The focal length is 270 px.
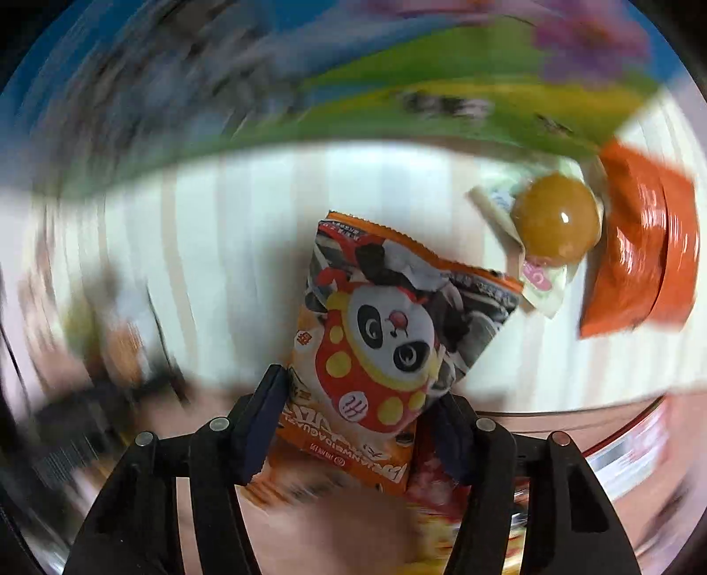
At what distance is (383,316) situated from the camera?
0.084 m

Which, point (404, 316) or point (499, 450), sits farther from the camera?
point (404, 316)

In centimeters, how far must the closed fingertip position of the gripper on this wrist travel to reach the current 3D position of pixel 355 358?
4.5

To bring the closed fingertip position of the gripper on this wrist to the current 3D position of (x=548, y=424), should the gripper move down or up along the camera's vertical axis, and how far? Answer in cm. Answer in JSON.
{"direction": "down", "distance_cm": 2.5}

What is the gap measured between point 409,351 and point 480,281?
30 mm

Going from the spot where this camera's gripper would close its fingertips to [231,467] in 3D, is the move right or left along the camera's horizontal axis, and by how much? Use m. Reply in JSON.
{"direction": "left", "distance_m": 0.035}

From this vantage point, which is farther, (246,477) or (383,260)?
(383,260)

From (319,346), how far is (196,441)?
5.2cm

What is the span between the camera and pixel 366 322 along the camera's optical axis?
86 mm

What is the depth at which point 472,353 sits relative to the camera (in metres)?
0.077

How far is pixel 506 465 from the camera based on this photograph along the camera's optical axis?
5.1 centimetres

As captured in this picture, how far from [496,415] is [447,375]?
5.2 centimetres

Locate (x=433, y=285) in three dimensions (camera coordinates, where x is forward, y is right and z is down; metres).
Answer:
(0.079, 0.024, -0.004)

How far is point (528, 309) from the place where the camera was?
95 mm

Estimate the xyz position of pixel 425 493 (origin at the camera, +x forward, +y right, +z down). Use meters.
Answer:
(0.090, 0.030, 0.079)

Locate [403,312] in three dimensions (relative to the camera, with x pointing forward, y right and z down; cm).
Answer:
(8.2, 1.5, 0.4)

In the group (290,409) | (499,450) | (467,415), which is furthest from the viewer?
(290,409)

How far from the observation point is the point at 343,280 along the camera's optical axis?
8.9 cm

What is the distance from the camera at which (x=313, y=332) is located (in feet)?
0.311

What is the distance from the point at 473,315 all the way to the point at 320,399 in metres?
0.060

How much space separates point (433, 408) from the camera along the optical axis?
88mm

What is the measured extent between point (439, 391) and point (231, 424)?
66mm

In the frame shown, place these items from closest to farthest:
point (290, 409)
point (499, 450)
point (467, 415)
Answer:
point (499, 450) < point (467, 415) < point (290, 409)

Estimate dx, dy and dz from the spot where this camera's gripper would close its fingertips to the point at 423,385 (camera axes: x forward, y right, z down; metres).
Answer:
(-0.048, 0.021, -0.010)

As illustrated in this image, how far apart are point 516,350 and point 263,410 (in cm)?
10.0

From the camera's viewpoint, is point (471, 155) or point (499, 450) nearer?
point (499, 450)

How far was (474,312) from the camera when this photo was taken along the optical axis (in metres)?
0.074
